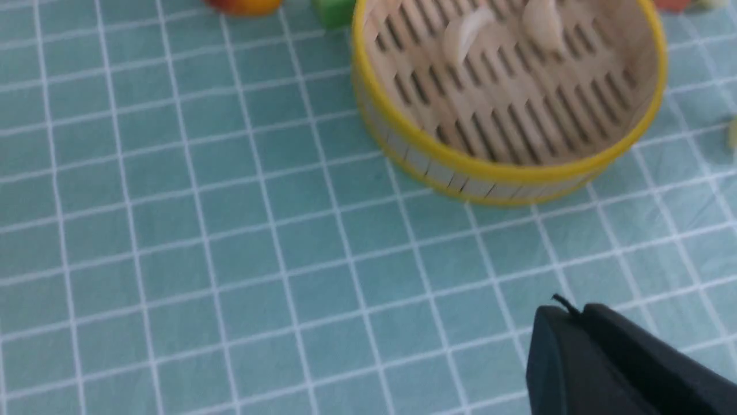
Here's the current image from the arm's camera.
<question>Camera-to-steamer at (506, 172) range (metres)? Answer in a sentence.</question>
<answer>The steamer at (506, 172) is at a depth of 0.350 m.</answer>
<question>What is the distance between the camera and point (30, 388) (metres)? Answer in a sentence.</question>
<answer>The depth of point (30, 388) is 0.343 m.</answer>
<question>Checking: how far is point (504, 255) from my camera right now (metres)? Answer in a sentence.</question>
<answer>Point (504, 255) appears at a camera distance of 0.392 m.</answer>
